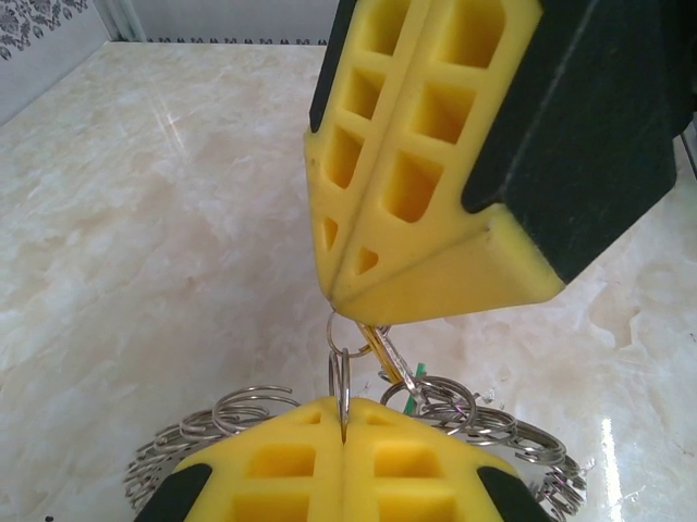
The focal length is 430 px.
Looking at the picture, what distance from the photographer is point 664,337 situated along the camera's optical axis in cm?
25.2

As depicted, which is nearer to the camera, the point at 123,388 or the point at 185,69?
the point at 123,388

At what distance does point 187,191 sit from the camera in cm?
38.4

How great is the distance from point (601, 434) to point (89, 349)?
0.316 meters

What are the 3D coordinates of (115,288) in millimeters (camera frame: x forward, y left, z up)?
(321, 170, -18)

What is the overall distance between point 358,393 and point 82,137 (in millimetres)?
422

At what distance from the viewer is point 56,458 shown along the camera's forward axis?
244 mm

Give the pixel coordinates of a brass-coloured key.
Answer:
(391, 357)

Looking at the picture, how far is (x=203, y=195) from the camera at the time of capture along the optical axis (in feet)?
1.246

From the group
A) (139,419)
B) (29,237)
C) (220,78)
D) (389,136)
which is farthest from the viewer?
(220,78)

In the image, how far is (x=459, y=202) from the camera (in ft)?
0.196

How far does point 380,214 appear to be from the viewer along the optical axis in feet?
0.236

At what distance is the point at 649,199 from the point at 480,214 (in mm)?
45

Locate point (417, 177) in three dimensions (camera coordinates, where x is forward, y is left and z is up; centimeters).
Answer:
(7.3, -1.3, 1.5)

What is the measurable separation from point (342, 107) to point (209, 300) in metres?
0.248

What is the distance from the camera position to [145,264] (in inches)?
13.12

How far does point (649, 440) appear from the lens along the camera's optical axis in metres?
0.218

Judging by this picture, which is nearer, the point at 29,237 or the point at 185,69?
the point at 29,237
